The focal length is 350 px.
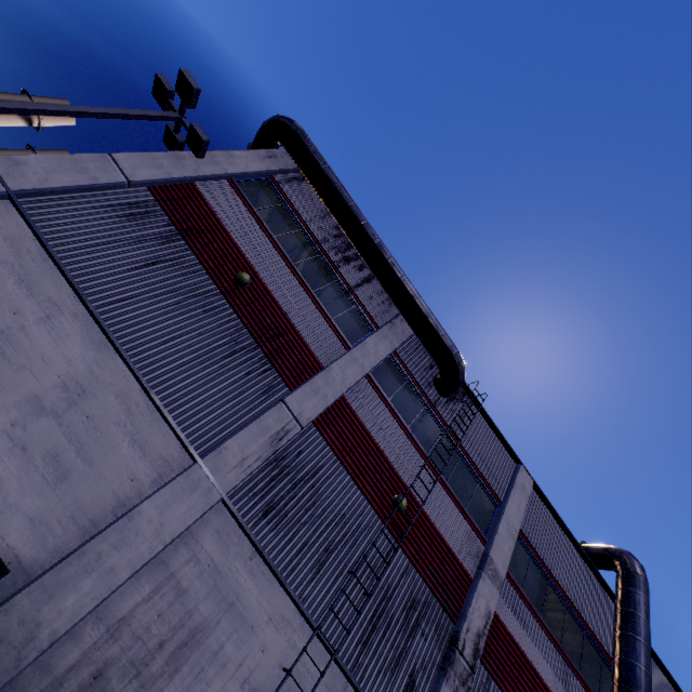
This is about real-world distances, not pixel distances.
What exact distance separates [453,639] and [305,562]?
500 centimetres

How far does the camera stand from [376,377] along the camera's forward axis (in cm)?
1204

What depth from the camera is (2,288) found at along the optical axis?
6.85m

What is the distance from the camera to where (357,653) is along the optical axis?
791 centimetres

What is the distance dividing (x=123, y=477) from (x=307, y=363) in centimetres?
525

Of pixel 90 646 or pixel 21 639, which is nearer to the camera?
pixel 21 639

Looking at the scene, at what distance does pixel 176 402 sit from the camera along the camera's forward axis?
785 centimetres

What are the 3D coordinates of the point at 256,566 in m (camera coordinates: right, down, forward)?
(-1.92, 4.74, 7.45)

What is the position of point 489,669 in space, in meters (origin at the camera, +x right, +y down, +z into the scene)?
(4.04, 9.13, 9.76)

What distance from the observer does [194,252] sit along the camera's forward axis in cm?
970

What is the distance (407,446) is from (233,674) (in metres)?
7.02

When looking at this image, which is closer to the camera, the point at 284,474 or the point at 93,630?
the point at 93,630

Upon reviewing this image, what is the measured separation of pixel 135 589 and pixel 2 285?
6.37 meters

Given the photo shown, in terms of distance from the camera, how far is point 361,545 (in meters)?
9.05

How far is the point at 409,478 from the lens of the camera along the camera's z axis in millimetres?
10891

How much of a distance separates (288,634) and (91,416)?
19.8ft

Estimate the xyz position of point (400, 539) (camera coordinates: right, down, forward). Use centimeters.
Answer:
(155, 547, 981)

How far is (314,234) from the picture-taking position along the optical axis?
13016 mm

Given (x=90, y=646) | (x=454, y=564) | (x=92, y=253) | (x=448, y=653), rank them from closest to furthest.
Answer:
(x=90, y=646), (x=92, y=253), (x=448, y=653), (x=454, y=564)

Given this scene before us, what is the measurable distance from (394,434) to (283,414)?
4.04 m

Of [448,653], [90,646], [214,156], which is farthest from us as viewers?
[214,156]

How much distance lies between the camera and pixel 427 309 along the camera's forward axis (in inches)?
501

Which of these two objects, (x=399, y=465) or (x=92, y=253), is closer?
(x=92, y=253)
